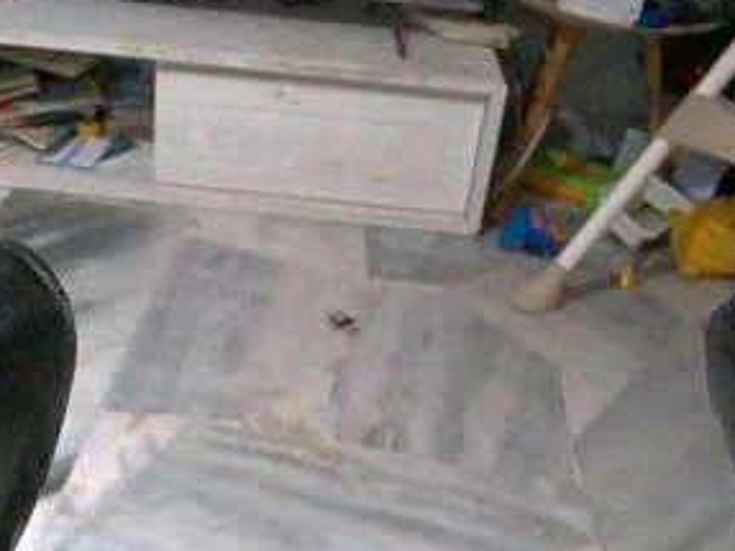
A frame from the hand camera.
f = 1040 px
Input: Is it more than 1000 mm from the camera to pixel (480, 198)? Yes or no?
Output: yes
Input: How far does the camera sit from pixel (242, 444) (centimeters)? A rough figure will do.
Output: around 125 cm
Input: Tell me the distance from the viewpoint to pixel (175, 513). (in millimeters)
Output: around 1137 mm
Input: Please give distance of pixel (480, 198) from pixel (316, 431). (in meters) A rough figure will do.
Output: around 0.60 m
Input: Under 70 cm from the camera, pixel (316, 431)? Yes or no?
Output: no
